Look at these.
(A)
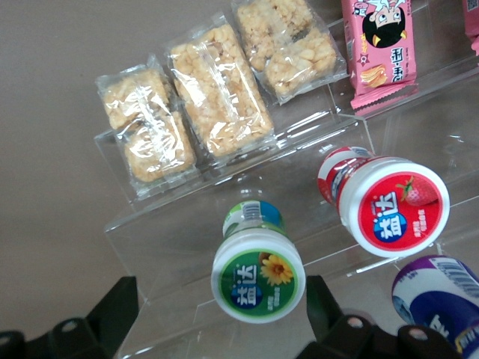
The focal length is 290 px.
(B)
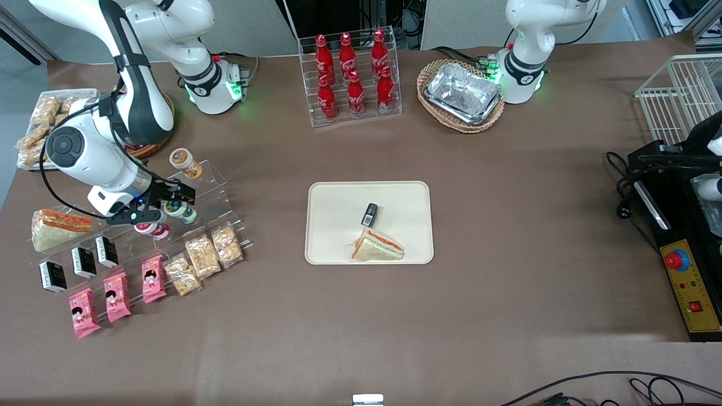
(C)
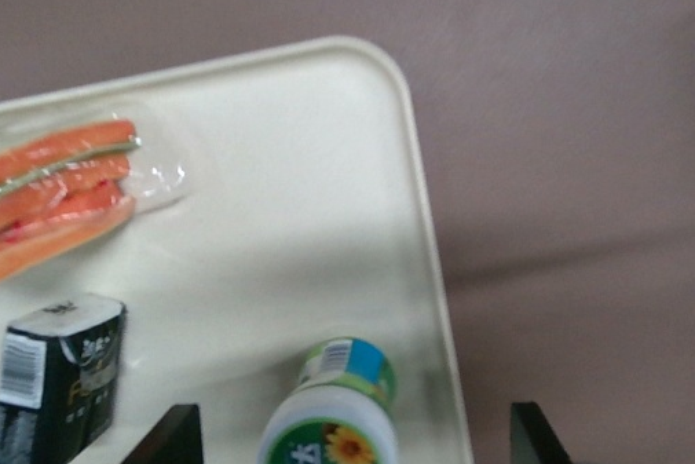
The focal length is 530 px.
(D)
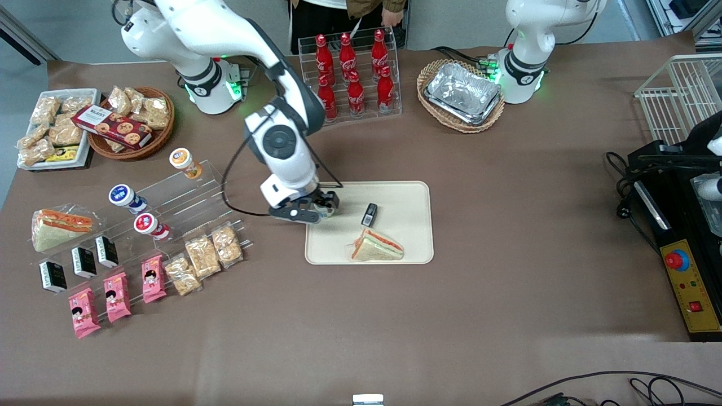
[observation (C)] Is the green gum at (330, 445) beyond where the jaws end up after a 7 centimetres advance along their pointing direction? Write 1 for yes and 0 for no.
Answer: 0
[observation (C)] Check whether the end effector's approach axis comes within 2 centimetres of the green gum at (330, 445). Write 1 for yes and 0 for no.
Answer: 0
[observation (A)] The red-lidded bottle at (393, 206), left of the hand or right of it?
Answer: Right
